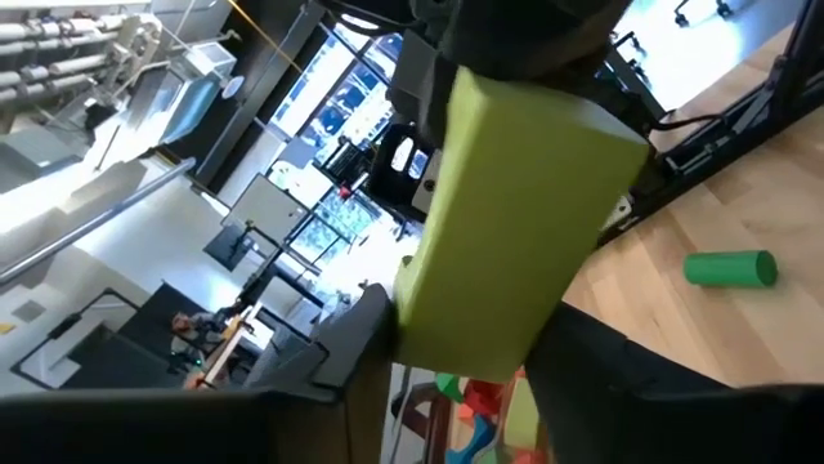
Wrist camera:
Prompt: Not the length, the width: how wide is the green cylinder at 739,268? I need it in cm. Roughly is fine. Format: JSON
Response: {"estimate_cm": 3}

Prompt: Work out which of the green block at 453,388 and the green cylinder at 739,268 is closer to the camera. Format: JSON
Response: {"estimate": "green cylinder"}

